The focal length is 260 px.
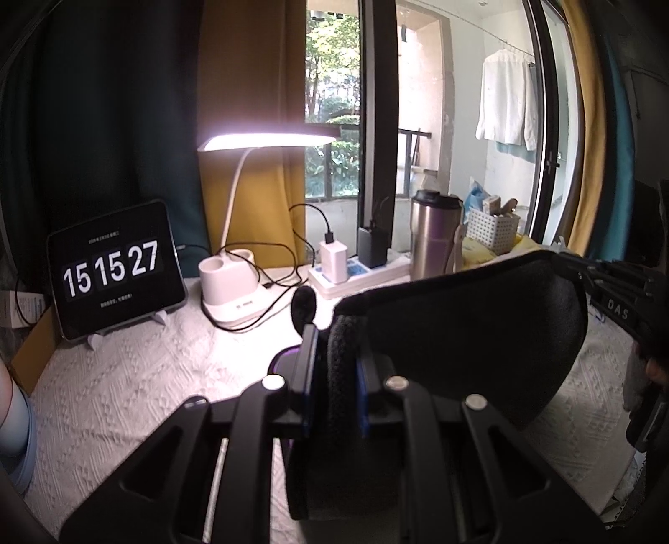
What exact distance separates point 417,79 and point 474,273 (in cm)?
258.4

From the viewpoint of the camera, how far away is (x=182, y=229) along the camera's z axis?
0.383 meters

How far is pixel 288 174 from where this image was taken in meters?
0.368

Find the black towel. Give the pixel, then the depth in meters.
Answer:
[460, 334], 0.143 meters

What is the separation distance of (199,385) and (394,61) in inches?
26.95

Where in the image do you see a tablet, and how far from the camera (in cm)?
(114,268), 29.3 cm

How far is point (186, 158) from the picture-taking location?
0.328m

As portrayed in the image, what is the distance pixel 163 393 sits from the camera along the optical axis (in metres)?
0.221

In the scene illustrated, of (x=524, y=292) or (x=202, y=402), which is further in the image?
(x=524, y=292)

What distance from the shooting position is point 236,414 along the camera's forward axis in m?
0.062

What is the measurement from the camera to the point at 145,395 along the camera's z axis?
0.210m

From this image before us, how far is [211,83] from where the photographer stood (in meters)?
0.257

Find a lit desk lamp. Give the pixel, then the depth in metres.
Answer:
(267, 139), 0.215 metres

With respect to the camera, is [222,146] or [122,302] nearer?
[222,146]

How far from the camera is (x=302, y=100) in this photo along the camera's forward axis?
0.319m

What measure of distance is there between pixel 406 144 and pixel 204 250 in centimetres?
214.2

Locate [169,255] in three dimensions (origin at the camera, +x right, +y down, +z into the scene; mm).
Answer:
(-260, -26, 350)

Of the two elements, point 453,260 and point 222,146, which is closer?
point 222,146

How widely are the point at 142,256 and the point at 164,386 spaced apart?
8.32 inches

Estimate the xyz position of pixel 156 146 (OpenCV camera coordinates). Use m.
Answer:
(-0.274, -0.195, 0.295)

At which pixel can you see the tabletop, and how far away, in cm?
(125, 376), 22.5 cm
